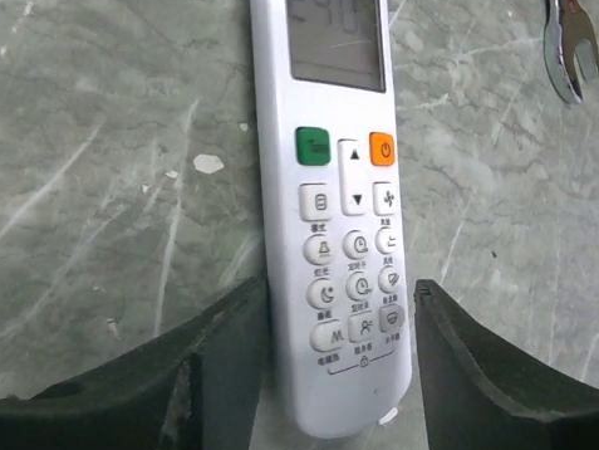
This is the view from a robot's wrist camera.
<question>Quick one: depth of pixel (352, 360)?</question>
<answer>Around 14.9 centimeters.</answer>
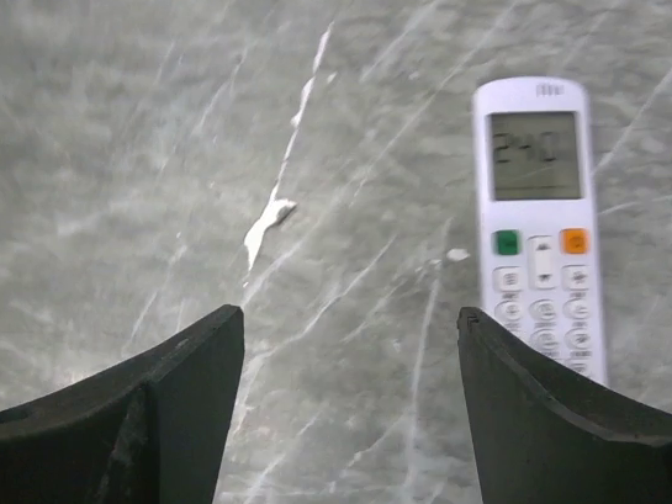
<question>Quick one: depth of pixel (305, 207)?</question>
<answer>Around 23.6 centimeters.</answer>
